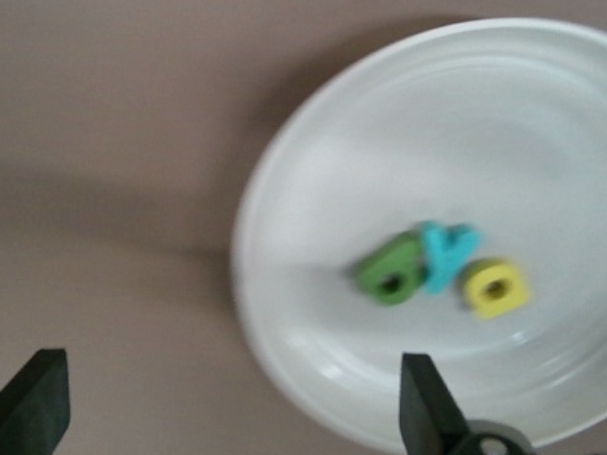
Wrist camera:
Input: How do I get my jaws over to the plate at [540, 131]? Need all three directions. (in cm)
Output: right 12.0 cm; up 6.3 cm; forward 7.3 cm
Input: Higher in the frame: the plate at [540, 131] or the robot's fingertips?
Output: the plate at [540, 131]
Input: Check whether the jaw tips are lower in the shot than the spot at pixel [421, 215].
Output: yes
